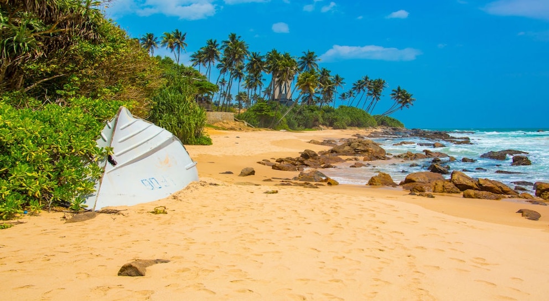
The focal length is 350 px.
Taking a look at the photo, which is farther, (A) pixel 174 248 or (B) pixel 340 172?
(B) pixel 340 172

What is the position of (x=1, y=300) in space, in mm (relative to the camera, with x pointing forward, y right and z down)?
(2693, -2121, 1163)

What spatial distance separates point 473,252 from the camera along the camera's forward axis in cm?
439

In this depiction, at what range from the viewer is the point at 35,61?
988 cm

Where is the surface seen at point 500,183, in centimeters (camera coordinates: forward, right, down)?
(1092, 713, 103)

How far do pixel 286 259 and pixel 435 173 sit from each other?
10.4 m

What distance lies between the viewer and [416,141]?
4209 cm

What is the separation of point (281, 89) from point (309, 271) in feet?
190

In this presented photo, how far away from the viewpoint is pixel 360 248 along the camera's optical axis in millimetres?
4395

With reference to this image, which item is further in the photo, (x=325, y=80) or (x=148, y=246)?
(x=325, y=80)

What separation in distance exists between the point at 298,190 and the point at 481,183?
5812 millimetres

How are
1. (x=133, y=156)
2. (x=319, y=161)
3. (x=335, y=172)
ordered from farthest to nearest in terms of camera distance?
(x=319, y=161)
(x=335, y=172)
(x=133, y=156)

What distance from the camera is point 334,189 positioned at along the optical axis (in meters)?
9.91

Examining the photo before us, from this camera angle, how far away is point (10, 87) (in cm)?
973

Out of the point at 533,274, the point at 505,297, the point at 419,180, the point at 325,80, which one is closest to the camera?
the point at 505,297

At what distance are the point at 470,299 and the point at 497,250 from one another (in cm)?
185

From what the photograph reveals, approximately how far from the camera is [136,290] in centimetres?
295

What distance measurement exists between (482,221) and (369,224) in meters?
2.60

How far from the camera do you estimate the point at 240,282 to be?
326 centimetres

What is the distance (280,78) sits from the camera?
53.3m

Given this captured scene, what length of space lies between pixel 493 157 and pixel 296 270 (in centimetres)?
2298

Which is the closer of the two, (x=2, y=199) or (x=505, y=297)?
(x=505, y=297)

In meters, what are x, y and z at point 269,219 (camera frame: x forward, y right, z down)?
(5.64, -0.08, 1.12)
